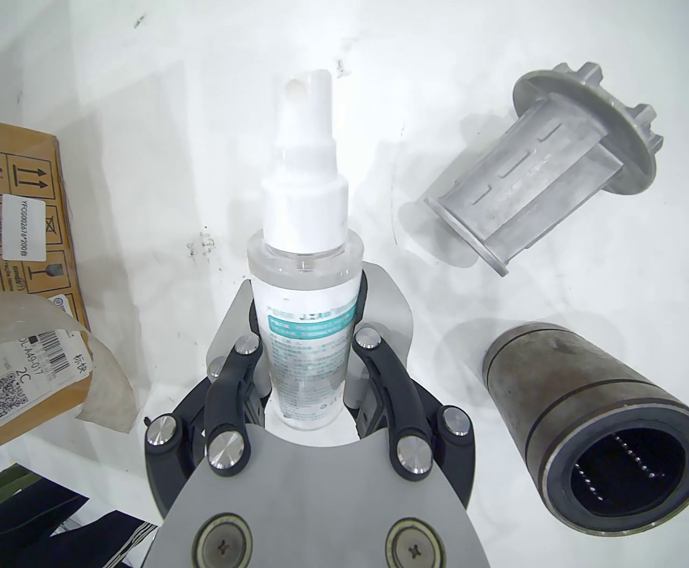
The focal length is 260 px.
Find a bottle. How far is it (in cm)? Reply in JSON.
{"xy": [304, 257], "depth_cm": 7.2}
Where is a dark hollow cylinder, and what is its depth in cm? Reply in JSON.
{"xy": [582, 434], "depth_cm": 6.6}
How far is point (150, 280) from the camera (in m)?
0.195
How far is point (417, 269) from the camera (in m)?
0.138
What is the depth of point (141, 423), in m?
0.225
